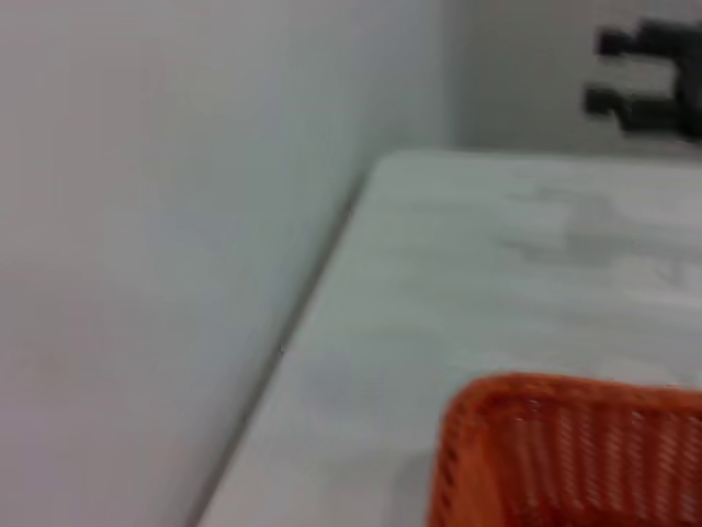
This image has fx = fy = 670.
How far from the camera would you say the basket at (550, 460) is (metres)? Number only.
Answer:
0.344
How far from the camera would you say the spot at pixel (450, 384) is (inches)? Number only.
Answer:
17.7
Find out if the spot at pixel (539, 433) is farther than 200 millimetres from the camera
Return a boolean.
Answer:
True
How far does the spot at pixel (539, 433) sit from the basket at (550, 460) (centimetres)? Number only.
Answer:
2.1
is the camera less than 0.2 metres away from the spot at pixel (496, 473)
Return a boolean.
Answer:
False
